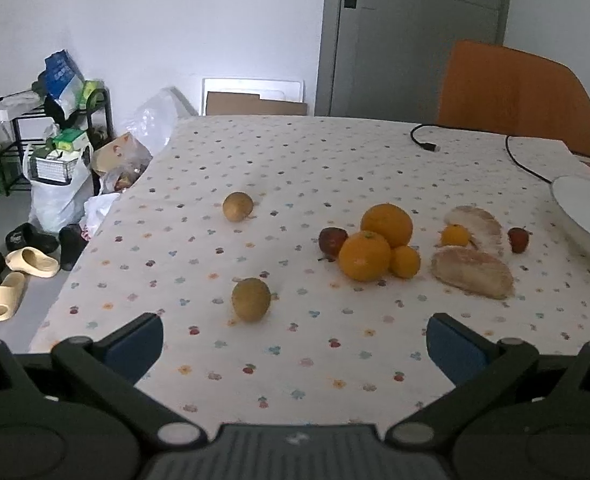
the depth at the white tablecloth @ x=301, y=164? No need to be exact.
Roughly 47 cm.
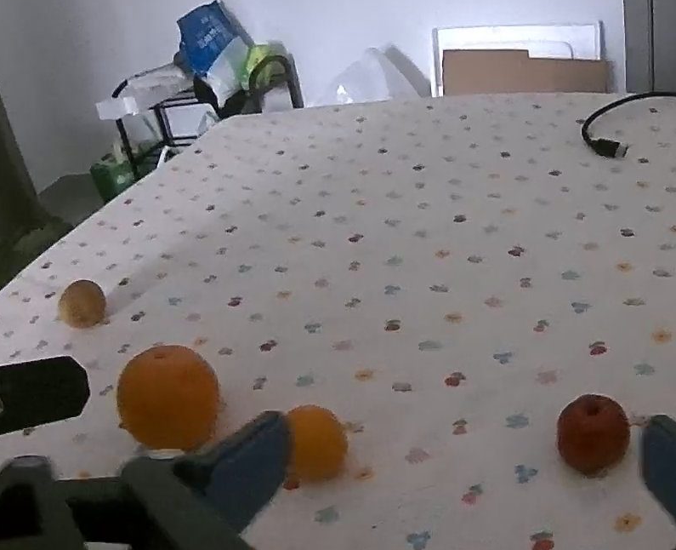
the depth at point x=407, y=187? No need to be exact.
Roughly 38 cm.
